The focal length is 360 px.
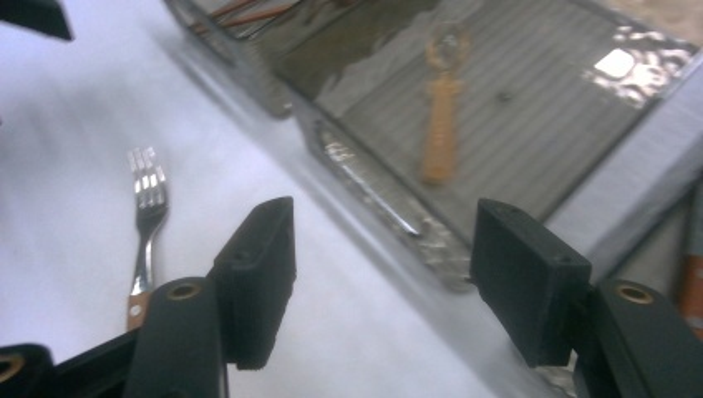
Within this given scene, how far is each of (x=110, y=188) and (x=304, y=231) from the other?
0.504 ft

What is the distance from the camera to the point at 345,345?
0.202 m

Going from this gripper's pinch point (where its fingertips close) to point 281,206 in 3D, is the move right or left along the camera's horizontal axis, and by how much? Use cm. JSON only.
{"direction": "left", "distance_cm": 2.7}

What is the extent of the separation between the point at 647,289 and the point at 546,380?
143 mm

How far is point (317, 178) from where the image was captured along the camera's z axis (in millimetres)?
250

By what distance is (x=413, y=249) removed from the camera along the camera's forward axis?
21.1 cm

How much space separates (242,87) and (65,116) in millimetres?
158

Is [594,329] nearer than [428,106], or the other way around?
[594,329]

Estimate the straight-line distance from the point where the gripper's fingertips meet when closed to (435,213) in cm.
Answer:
4.5

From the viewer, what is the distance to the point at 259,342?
0.235 ft

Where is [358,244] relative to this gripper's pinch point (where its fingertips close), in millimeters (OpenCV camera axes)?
(-4, 22, 114)

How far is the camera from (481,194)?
0.230 m

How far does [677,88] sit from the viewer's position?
249mm

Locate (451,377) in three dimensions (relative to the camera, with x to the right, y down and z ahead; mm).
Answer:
(53, 94, 189)

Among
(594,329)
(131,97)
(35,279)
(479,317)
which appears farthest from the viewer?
(131,97)

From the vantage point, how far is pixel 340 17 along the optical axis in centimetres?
20.6

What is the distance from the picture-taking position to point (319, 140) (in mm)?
218

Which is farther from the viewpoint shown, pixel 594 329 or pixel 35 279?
pixel 35 279

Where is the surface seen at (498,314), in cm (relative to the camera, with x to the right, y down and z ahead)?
(3.5, 2.8, 8.6)

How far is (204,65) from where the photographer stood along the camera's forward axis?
0.309 meters

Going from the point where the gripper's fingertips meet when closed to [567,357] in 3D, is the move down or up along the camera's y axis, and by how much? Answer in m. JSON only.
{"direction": "down", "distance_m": 0.026}

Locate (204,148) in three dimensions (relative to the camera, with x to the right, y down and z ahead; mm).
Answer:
(-110, -38, 272)

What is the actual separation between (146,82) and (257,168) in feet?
0.471

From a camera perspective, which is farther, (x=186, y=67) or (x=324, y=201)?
(x=186, y=67)

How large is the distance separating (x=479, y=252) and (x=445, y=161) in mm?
142

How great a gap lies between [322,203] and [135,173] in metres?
0.147

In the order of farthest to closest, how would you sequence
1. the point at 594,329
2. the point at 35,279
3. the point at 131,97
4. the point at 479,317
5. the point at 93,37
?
the point at 93,37, the point at 131,97, the point at 35,279, the point at 479,317, the point at 594,329
